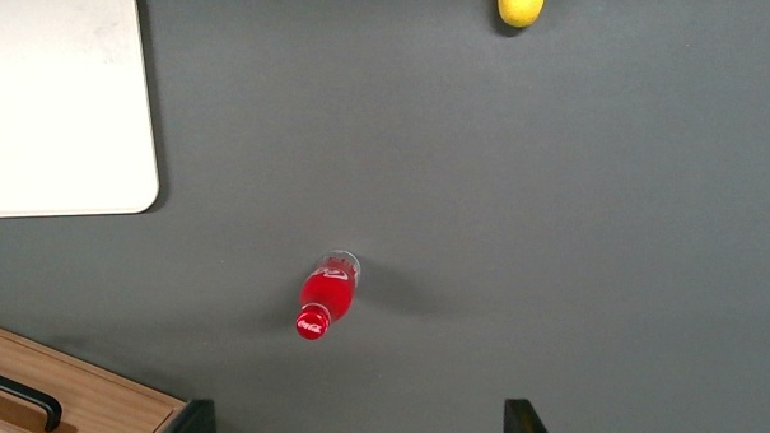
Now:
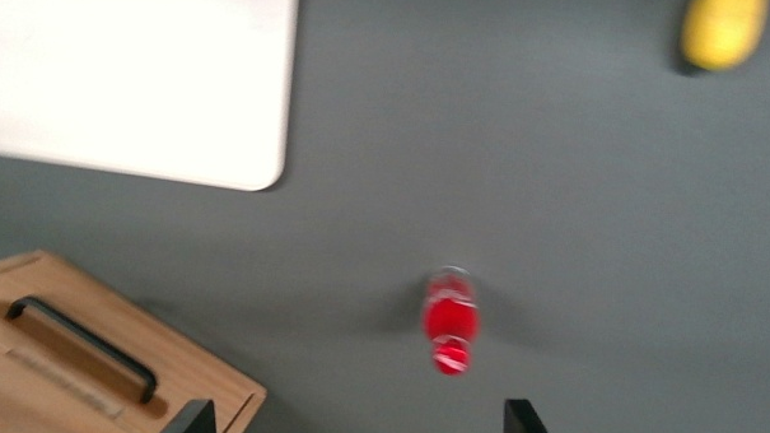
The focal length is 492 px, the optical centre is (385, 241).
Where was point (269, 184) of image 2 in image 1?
[151, 203]
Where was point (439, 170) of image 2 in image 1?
[306, 162]
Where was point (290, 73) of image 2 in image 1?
[150, 97]
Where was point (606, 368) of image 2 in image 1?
[504, 321]
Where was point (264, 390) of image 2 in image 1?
[187, 405]
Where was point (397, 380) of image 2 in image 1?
[312, 370]
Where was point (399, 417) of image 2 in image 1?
[321, 407]
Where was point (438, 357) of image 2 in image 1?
[299, 324]
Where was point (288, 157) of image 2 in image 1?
[163, 175]
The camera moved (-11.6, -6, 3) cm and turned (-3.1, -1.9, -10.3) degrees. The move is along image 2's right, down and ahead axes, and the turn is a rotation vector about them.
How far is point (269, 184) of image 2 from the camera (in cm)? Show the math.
Match in image 1: (151, 203)
Lens distortion: small
Without the rotation = (151, 203) rotated by (3.1, 1.9, 10.3) degrees = (182, 137)
Parallax in x = 182 - 269 = -87 px
Pixels from centre = 182 - 385 = -203 px
Depth = (focal length * move right - pixels from centre * move ahead) / parallax = (492 * (-11.6) - (-203) * 3) / (-87) = (-5707.2 - (-609)) / (-87) = -5098.2 / (-87) = 58.6 cm
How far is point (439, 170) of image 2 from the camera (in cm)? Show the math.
Match in image 1: (306, 162)
Lens distortion: small
Without the rotation = (306, 162) rotated by (3.1, 1.9, 10.3) degrees = (340, 123)
Parallax in x = 340 - 439 = -99 px
Pixels from centre = 340 - 385 = -45 px
Depth = (focal length * move right - pixels from centre * move ahead) / parallax = (492 * (-11.6) - (-45) * 3) / (-99) = (-5707.2 - (-135)) / (-99) = -5572.2 / (-99) = 56.3 cm
